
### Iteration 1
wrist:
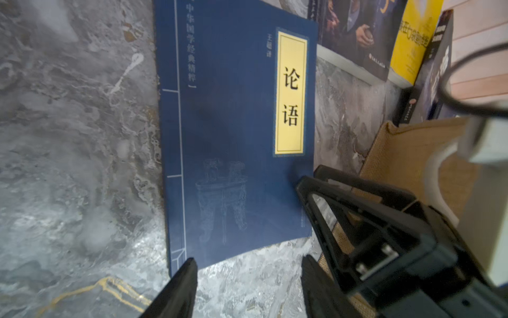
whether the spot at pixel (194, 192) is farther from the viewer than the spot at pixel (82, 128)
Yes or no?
Yes

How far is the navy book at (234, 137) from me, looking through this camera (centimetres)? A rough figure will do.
14 cm

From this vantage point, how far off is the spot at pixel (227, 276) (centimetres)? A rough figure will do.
16 cm


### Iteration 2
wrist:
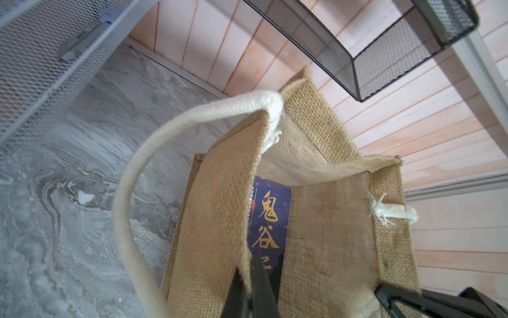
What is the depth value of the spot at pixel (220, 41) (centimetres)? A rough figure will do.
39 cm

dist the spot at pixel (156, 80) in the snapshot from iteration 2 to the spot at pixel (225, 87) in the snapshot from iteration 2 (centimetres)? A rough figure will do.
17 cm


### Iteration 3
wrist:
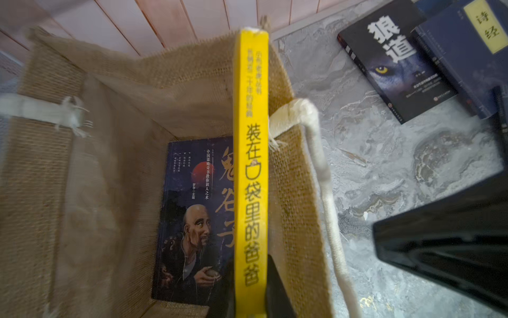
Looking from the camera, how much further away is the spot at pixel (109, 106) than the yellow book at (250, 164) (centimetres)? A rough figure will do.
11 cm

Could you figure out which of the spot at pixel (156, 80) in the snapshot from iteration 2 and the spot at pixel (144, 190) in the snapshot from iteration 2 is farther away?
The spot at pixel (156, 80) in the snapshot from iteration 2

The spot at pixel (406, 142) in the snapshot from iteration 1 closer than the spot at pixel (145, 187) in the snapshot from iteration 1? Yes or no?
No

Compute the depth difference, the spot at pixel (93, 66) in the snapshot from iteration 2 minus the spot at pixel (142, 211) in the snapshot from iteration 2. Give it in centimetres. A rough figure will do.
-11 cm

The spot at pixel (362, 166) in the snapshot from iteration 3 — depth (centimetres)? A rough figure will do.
31 cm

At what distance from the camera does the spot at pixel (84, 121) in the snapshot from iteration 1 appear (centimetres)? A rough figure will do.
9 cm

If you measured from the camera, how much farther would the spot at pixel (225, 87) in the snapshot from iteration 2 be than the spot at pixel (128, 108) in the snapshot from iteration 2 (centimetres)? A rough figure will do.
13 cm

